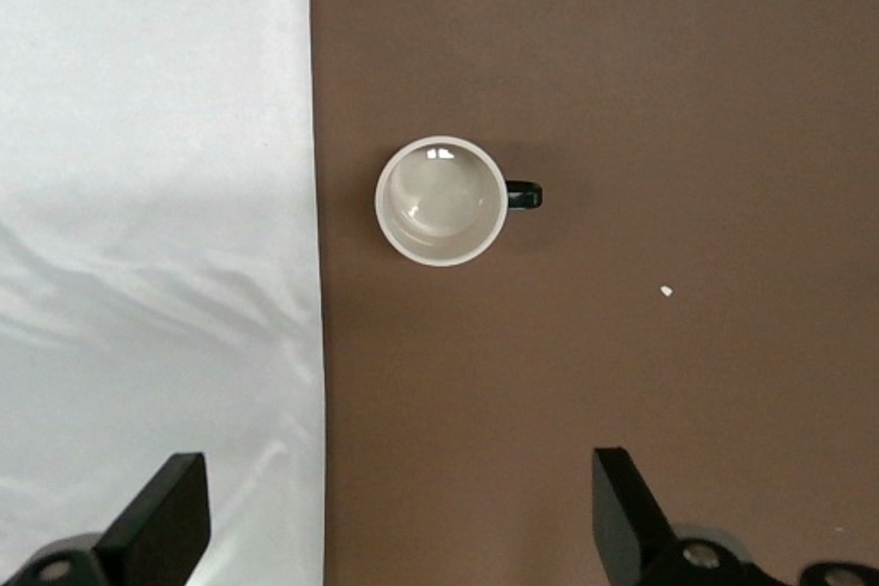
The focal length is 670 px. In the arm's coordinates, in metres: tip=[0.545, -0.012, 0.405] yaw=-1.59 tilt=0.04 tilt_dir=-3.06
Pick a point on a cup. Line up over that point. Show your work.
Cup: at (447, 198)
Going straight down, the gripper lands at: (426, 217)
Offset right in the image ~ 0.018 m
Offset up in the image ~ 0.016 m
Image right, in the arm's axes = (cos(yaw), sin(yaw)) = (cos(-1.59), sin(-1.59)) = (-0.019, -1.000)
Image up, in the arm's axes = (-sin(yaw), cos(yaw)) = (1.000, -0.019)
Move = offset right * image right + offset up * image up = 0.018 * (-0.019, -1.000) + 0.016 * (1.000, -0.019) = (0.016, -0.018) m
New position = tip + move = (0.545, -0.012) + (0.016, -0.018) = (0.561, -0.030) m
Distance to move = sqrt(0.016**2 + (-0.018)**2) = 0.024 m
Lined up before moving (within 0.02 m)? 0.024 >= 0.02, so no
